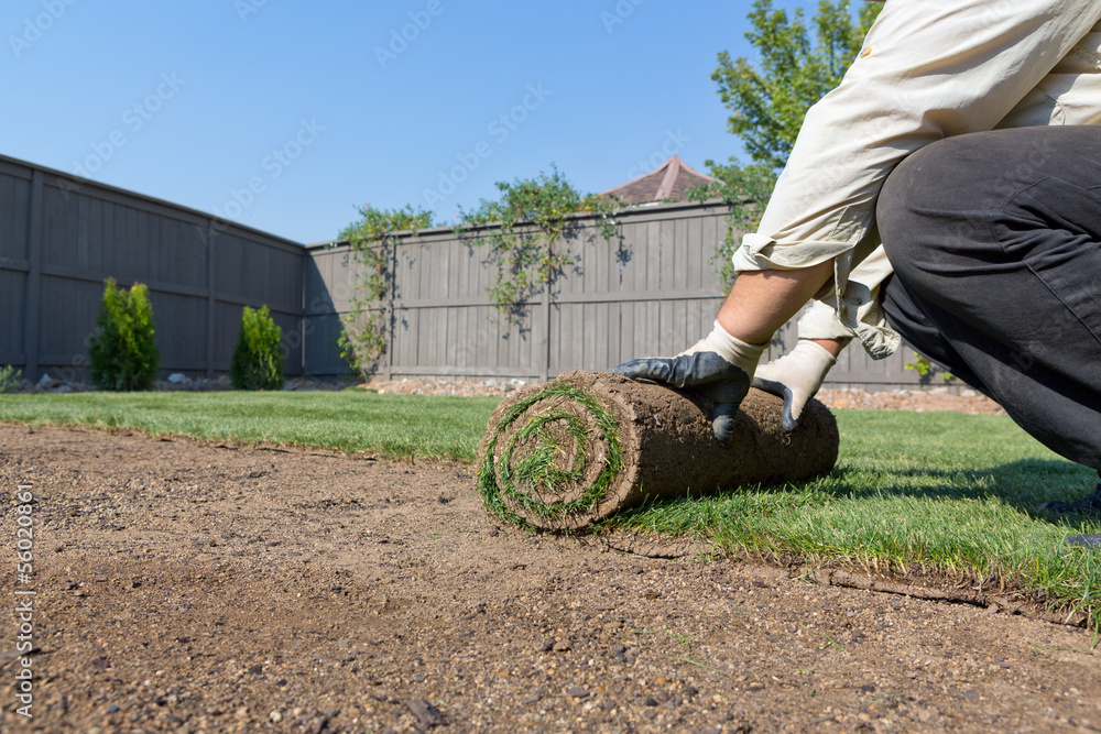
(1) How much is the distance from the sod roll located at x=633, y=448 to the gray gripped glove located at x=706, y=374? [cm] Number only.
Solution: 15.5
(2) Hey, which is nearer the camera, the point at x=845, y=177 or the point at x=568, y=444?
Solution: point at x=845, y=177
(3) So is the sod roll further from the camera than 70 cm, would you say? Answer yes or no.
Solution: Yes.
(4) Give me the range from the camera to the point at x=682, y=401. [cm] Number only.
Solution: 124.6
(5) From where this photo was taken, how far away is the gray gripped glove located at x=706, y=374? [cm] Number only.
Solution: 118.7
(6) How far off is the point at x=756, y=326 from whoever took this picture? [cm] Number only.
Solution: 113.2
